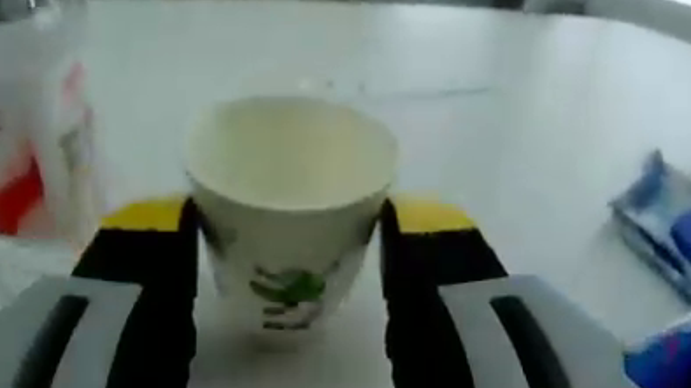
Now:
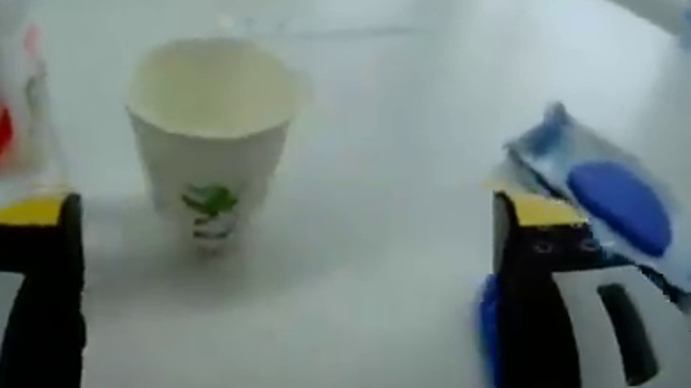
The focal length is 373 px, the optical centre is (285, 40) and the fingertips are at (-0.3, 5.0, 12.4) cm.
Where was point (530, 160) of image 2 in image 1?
[633, 216]
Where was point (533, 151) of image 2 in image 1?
[635, 206]
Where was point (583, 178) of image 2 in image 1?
[685, 227]
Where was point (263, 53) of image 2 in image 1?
[348, 109]
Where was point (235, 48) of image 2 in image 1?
[314, 103]
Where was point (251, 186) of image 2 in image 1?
[340, 268]
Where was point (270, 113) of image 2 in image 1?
[362, 179]
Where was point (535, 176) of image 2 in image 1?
[639, 232]
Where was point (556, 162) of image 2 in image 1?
[659, 214]
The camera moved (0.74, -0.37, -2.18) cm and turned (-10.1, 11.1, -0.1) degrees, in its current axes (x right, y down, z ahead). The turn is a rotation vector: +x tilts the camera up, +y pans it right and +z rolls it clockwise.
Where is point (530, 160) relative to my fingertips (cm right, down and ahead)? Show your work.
In image 1: (633, 216)
Lens distortion: too large to triangulate
Estimated depth ≈ 20.8 cm
Right of the camera ≈ 17.1 cm
Down from the camera ≈ 8.4 cm
Offset = (right, down, depth) − fingertips = (17.1, 8.4, 20.8) − (-0.3, 5.0, 12.4) = (17.4, 3.4, 8.4) cm
Would the fingertips close on that exact spot? no
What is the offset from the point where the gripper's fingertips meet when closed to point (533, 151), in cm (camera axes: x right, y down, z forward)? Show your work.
In image 1: (635, 206)
Lens distortion: too large to triangulate
Estimated depth ≈ 21.8 cm
Right of the camera ≈ 18.1 cm
Down from the camera ≈ 8.1 cm
Offset = (right, down, depth) − fingertips = (18.1, 8.1, 21.8) − (-0.3, 5.0, 12.4) = (18.4, 3.1, 9.4) cm
Would the fingertips close on that exact spot? no
